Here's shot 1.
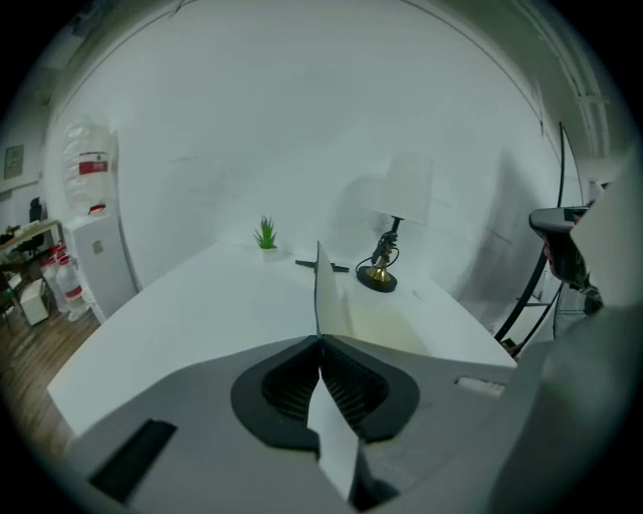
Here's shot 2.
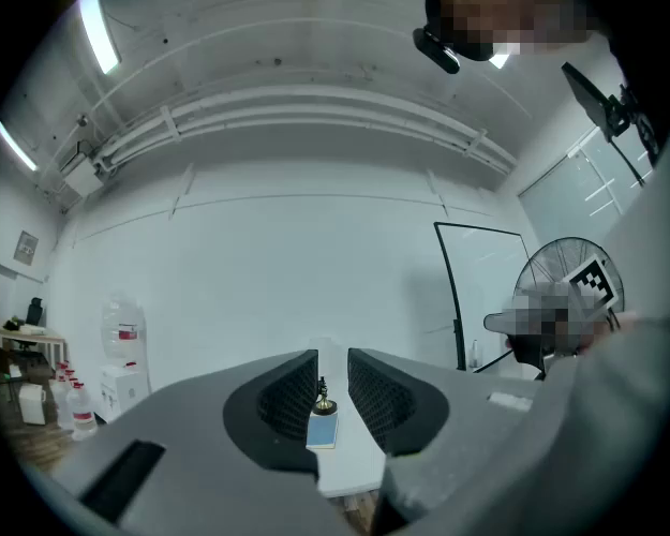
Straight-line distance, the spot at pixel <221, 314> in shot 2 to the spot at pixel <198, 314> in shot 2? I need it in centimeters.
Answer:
~18.6 centimetres
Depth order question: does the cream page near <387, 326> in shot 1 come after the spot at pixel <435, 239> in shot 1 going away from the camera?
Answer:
No
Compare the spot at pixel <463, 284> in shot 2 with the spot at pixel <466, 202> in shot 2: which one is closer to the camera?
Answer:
The spot at pixel <463, 284> in shot 2
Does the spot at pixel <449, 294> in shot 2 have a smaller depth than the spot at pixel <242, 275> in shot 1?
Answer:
No
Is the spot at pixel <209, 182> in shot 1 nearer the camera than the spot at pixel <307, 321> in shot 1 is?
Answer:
No
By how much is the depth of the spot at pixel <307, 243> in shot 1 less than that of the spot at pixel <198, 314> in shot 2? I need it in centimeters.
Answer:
35.4 centimetres
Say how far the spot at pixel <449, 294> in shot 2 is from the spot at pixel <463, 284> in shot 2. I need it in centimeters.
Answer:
~34.8 centimetres
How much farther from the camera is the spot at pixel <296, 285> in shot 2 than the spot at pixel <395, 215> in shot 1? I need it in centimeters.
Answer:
68.1 centimetres
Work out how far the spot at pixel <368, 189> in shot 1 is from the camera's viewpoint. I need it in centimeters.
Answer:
~47.3 centimetres
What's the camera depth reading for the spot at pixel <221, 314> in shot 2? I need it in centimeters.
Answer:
~90.9 centimetres
